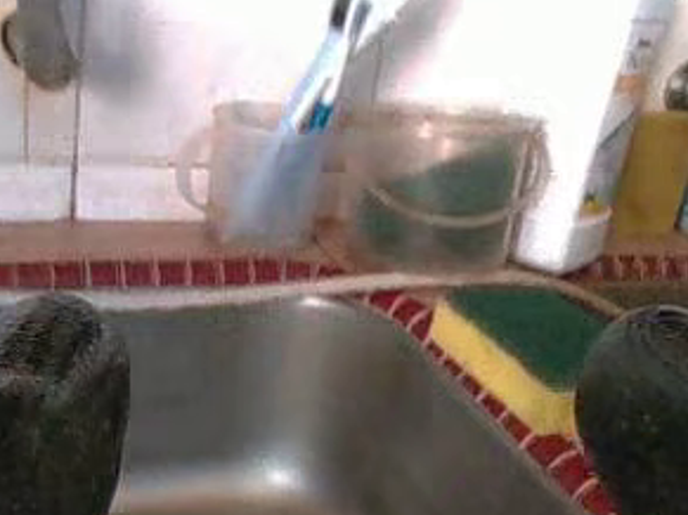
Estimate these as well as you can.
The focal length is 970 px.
Does the white bottle at pixel column 594, row 74 appear closer to the camera than the green sponge at pixel column 530, row 339 in this picture? Return a boolean.
false

Which one is more distant from the lens: point column 469, row 10 or point column 431, row 147?
point column 469, row 10

How do point column 483, row 102 and point column 450, row 164 compare, which is closer to the camera?
point column 450, row 164

Check whether the distance from the camera to point column 549, row 48 is below 300 mm. Return a boolean.
false

Need depth of point column 339, row 124 from the camera. Answer in mm.
548 mm

Checking: how far is the white bottle at pixel column 594, row 74 from the green sponge at pixel column 530, row 339 (mm)?
192 mm

Give me the range from the camera to point column 606, row 223. Answer in mm.
626 mm

dist point column 339, row 124 to point column 606, row 223 (mm)?
197 mm

